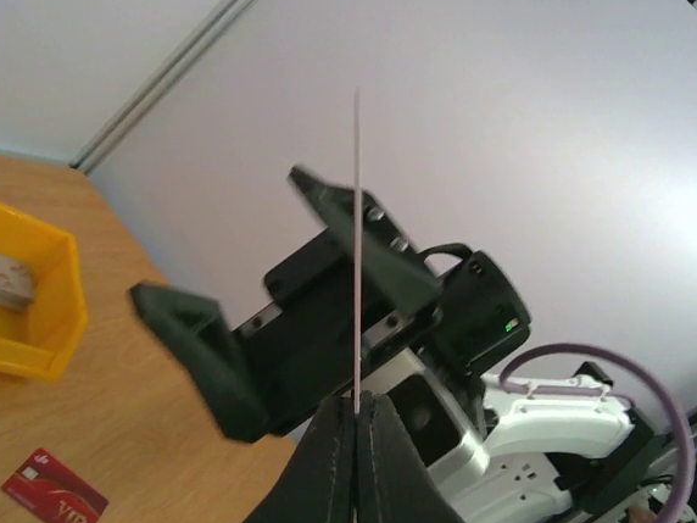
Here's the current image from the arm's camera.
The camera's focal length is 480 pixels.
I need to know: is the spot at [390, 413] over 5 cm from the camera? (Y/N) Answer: Y.
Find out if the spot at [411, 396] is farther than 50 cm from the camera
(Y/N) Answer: N.
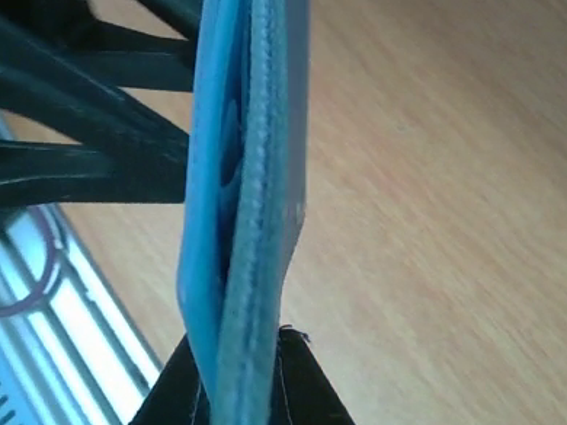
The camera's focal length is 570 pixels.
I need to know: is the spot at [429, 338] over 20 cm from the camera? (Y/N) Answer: Y.
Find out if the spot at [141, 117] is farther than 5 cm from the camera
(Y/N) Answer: Y.
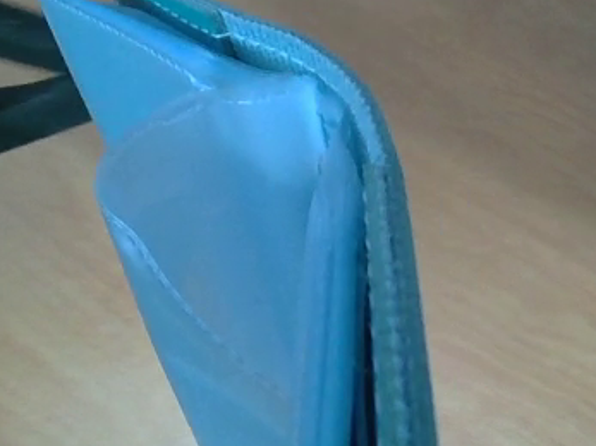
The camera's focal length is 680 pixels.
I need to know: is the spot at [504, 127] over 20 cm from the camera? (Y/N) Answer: Y.
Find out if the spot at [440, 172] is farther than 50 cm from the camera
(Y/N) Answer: N.
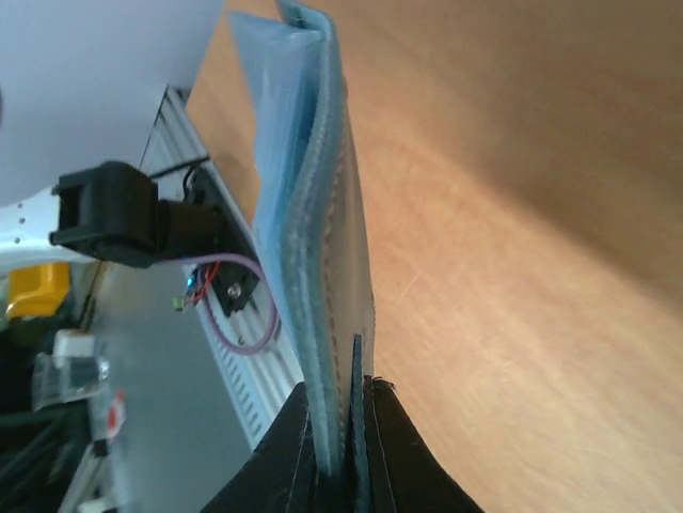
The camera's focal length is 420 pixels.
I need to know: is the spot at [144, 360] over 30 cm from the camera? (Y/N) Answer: Y.
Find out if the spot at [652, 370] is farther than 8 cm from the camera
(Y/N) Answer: Y.
